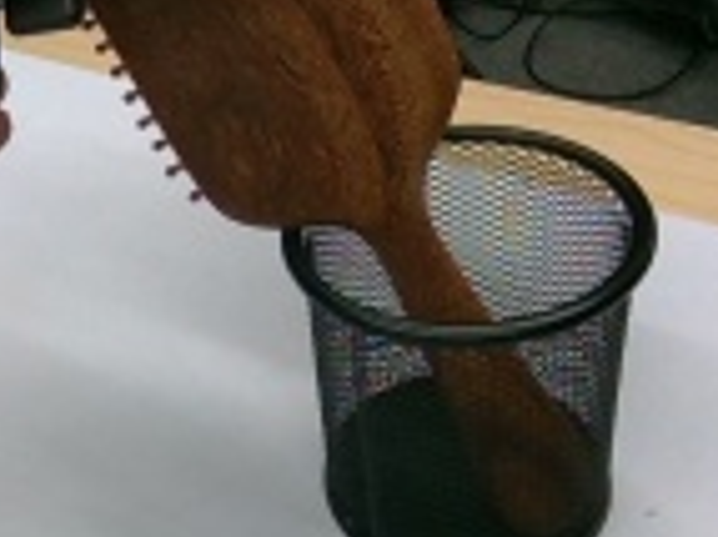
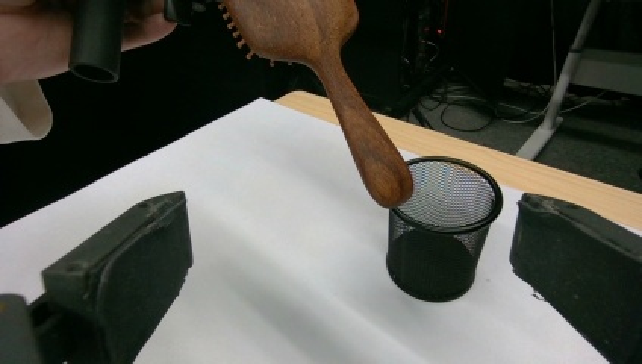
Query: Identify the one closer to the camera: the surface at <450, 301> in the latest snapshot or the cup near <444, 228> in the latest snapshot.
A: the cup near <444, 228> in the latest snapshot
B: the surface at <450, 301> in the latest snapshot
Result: A: the cup near <444, 228> in the latest snapshot
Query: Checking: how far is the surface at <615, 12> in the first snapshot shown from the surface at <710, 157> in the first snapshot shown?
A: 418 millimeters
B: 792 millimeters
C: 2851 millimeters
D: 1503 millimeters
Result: D: 1503 millimeters
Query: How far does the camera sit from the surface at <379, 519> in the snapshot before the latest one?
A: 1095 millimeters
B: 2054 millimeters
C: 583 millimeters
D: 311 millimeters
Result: D: 311 millimeters
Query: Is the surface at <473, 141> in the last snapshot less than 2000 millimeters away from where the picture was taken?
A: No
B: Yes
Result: B: Yes
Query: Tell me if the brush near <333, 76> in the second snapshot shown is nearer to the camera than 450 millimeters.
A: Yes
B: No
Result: A: Yes
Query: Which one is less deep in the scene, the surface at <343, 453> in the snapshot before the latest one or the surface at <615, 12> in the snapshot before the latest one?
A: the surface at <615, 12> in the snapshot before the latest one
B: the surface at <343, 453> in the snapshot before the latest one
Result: B: the surface at <343, 453> in the snapshot before the latest one
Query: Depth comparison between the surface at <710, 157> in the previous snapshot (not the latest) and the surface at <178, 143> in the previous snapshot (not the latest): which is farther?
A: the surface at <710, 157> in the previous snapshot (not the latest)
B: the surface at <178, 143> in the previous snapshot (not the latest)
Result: A: the surface at <710, 157> in the previous snapshot (not the latest)
